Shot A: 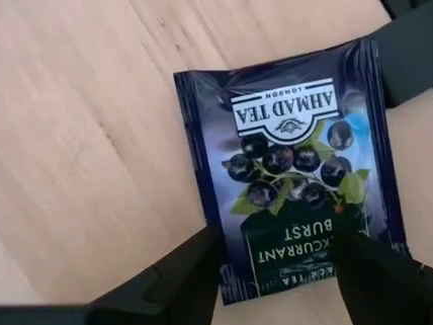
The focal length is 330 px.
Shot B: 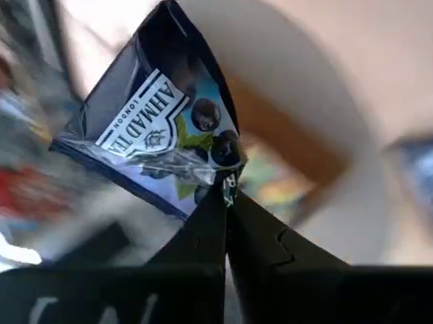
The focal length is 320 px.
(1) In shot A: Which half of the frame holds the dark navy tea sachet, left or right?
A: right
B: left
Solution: A
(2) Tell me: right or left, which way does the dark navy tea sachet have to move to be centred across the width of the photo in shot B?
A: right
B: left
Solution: A
